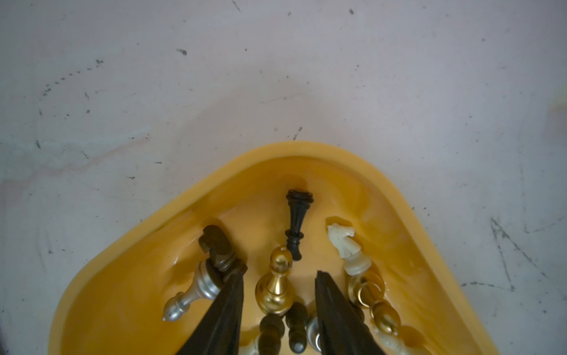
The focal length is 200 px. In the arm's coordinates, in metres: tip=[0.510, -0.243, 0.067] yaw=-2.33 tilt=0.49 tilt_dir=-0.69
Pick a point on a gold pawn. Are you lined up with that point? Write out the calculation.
Gold pawn: pixel (275, 285)
Spot straight below the gripper: (281, 258)
Gap right in the image ≈ -0.005 m
Gap up in the image ≈ -0.016 m
Image right, in the arm's axes = (cos(yaw), sin(yaw)) = (cos(-2.33), sin(-2.33)) = (-0.688, -0.725)
Image up, in the arm's axes = (-sin(yaw), cos(yaw)) = (0.725, -0.688)
Move = gap right * image right + gap up * image up = -0.005 * (-0.688, -0.725) + (-0.016) * (0.725, -0.688) = (-0.008, 0.015) m
Goal = tip + move = (0.510, -0.243) + (-0.008, 0.015) = (0.502, -0.228) m
Length of the move = sqrt((-0.008)^2 + 0.015^2) = 0.017 m
Lined up (within 0.02 m)? 0.017 < 0.02, so yes
